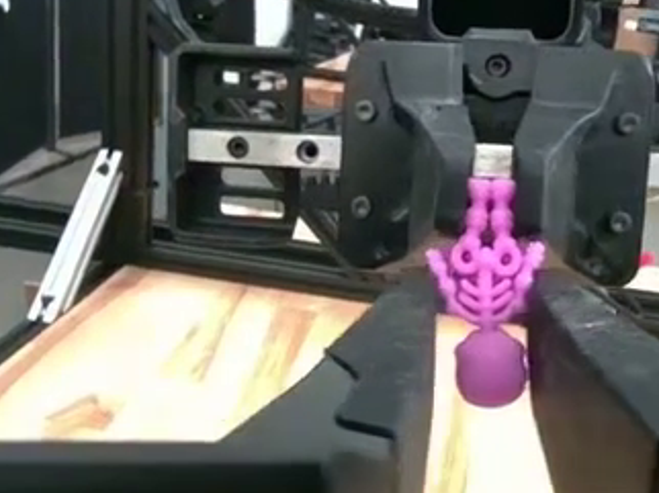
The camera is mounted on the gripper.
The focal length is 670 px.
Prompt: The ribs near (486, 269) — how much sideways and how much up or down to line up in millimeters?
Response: Left by 1 millimetre / up by 7 millimetres

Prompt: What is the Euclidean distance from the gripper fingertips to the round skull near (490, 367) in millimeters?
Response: Around 11 millimetres

